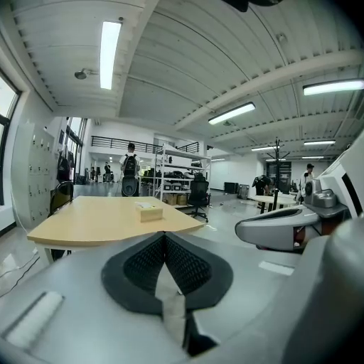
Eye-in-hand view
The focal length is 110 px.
[INFO] the spot at pixel (224, 220) range from camera (m): 2.8
[INFO] the tissue box seen at (148, 211) range from camera (m): 0.6
[INFO] the spot at pixel (197, 88) range from camera (m): 1.7
[INFO] the spot at pixel (218, 203) range from camera (m): 4.6
[INFO] the spot at pixel (227, 181) range from camera (m): 6.5
[INFO] the spot at pixel (99, 226) range from camera (m): 0.5
[INFO] the spot at pixel (216, 137) depth (m): 4.3
[INFO] sensor-to-spot at pixel (132, 117) distance (m): 2.6
